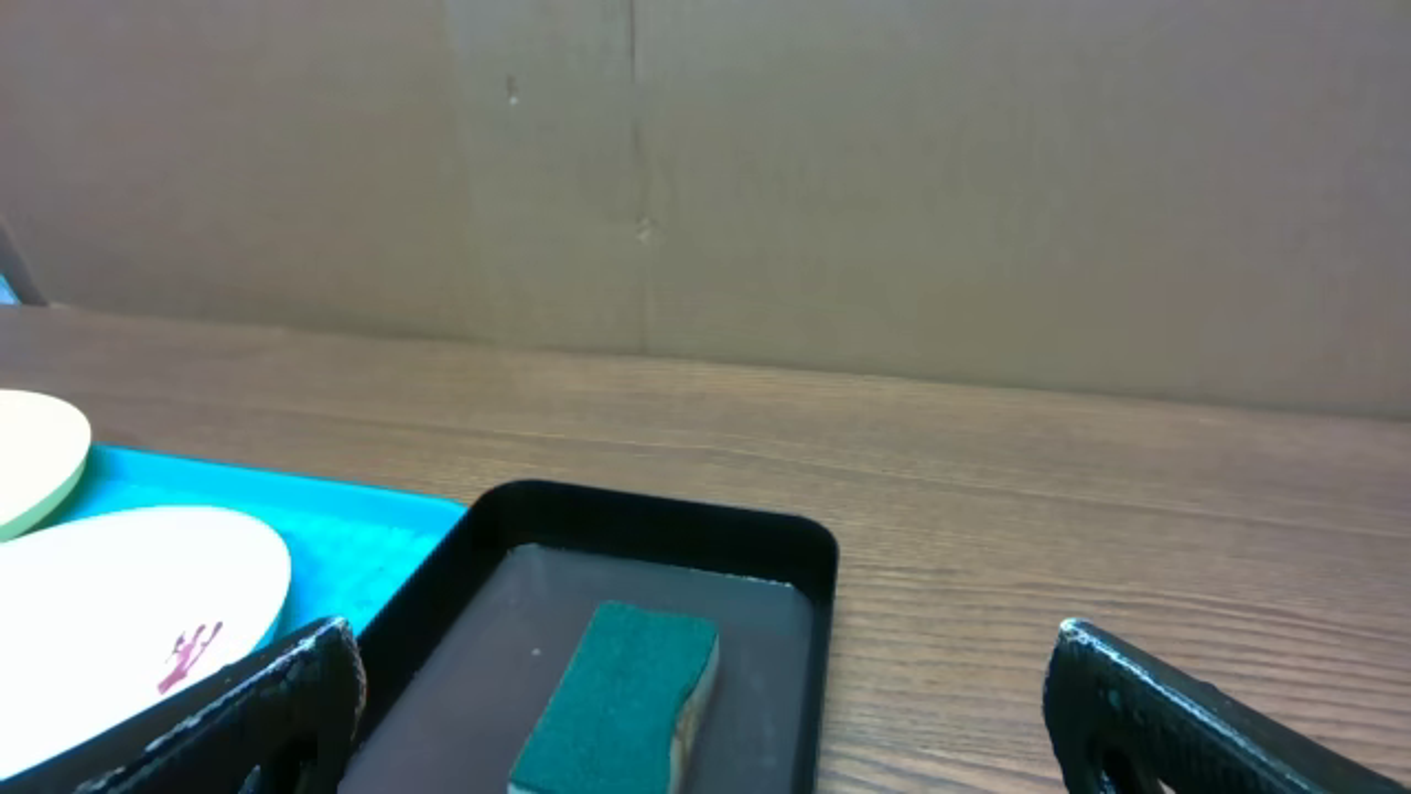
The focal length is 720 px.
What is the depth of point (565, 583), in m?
0.370
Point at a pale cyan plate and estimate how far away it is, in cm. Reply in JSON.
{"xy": [144, 592], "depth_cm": 35.9}
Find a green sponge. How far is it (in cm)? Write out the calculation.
Pixel: (614, 731)
Edge pixels: (559, 690), (693, 734)
Size in pixels = √((693 - 559)² + (734 - 690)²) = 141 px
Real size ≈ 5.3 cm
Distance = focal length × real size / size in pixels = 720 × 5.3 / 141 = 27.1 cm
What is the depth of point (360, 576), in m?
0.376
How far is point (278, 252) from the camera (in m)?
0.695
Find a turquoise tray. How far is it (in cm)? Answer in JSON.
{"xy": [360, 530], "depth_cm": 41.2}
